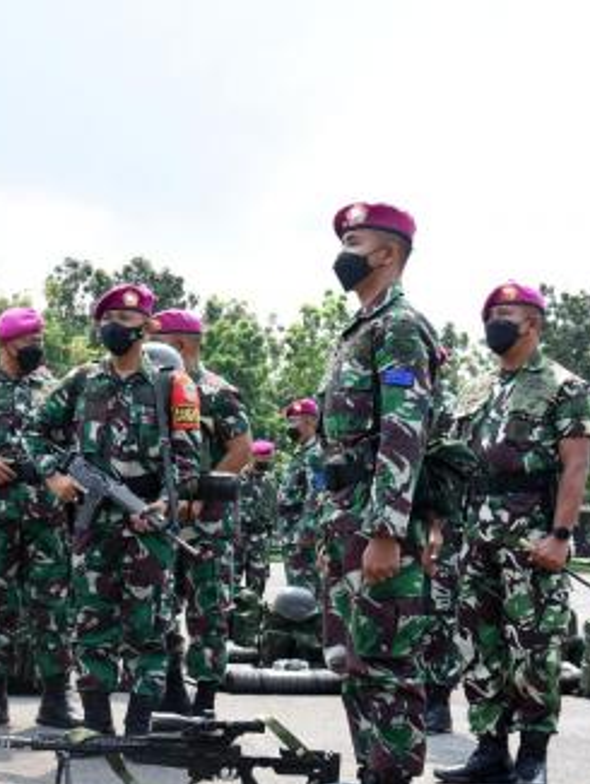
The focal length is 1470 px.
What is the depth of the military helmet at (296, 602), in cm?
1164.1
